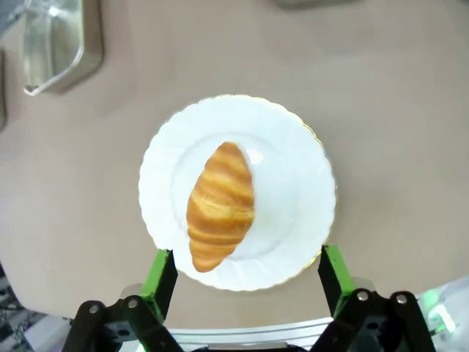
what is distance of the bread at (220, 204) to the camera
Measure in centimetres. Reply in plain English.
Along the camera's viewing axis, the bread at (220, 204) is 25.1 centimetres out.

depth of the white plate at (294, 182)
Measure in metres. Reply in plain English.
Looking through the camera, the white plate at (294, 182) is about 0.270 metres away.

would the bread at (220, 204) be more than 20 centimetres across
no

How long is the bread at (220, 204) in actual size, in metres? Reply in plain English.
The physical length of the bread at (220, 204) comes to roughly 0.126 metres.

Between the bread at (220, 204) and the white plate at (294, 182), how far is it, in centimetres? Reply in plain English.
The Euclidean distance from the white plate at (294, 182) to the bread at (220, 204) measures 8.0 centimetres.

